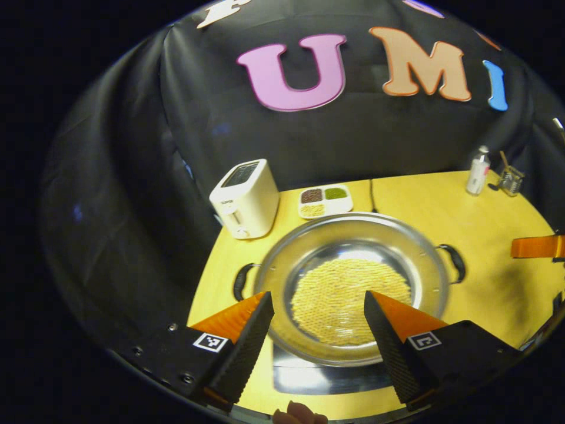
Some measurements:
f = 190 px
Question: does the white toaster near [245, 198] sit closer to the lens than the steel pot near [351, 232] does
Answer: No.

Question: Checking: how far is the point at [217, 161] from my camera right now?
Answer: About 0.595 metres from the camera.

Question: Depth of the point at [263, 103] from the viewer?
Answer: I'd say 0.444 metres.

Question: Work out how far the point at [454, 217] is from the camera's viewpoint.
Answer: 0.335 metres.

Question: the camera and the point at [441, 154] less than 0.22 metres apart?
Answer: No.

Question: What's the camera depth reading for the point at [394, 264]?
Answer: It's about 0.271 metres away.

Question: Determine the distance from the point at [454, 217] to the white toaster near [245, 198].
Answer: The distance is about 0.531 metres.

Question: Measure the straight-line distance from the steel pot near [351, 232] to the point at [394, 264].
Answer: 0.104 metres

